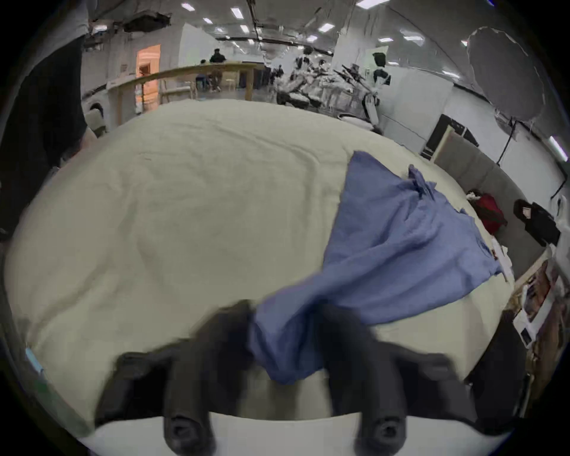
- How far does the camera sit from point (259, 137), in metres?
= 0.349
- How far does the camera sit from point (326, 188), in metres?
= 0.250
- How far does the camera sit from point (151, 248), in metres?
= 0.127
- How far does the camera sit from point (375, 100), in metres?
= 1.774
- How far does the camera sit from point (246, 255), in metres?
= 0.147
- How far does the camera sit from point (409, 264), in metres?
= 0.175
